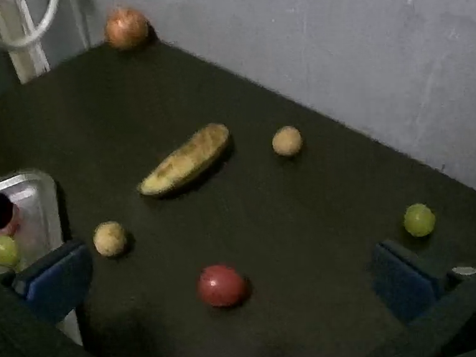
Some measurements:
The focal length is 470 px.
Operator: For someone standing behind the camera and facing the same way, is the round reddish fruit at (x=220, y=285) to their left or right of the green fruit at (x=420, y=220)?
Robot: left
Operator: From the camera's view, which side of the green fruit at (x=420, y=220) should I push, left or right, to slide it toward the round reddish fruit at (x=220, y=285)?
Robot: right
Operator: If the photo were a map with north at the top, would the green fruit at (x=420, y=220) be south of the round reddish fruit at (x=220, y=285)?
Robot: no
